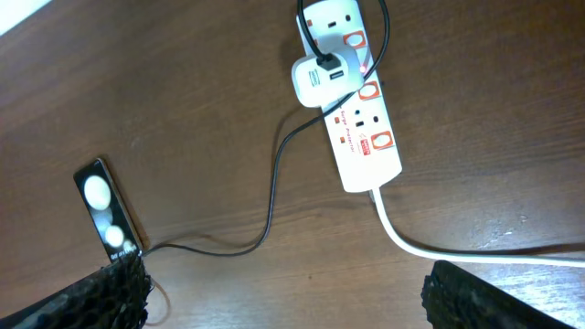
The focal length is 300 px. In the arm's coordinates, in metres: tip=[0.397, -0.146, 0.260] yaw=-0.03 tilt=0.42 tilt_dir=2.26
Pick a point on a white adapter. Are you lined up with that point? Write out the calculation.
White adapter: pixel (324, 85)
Spot straight below the gripper: (353, 171)
Offset right in the picture ≈ -0.028 m
Offset up in the picture ≈ 0.089 m
Picture right, in the arm's axes = (cos(yaw), sin(yaw)) = (cos(-0.03), sin(-0.03)) = (1.000, -0.030)
Picture up, in the arm's axes = (-sin(yaw), cos(yaw)) = (0.030, 1.000)
Move = offset right · picture right + offset up · picture up = -0.028 · (1.000, -0.030) + 0.089 · (0.030, 1.000) = (-0.025, 0.090) m
Target = tip + move = (0.397, -0.146) + (-0.025, 0.090) = (0.372, -0.056) m
Distance to move = √((-0.025)² + 0.090²) = 0.093 m
Lined up (within 0.02 m)? 0.093 ≥ 0.02, so no
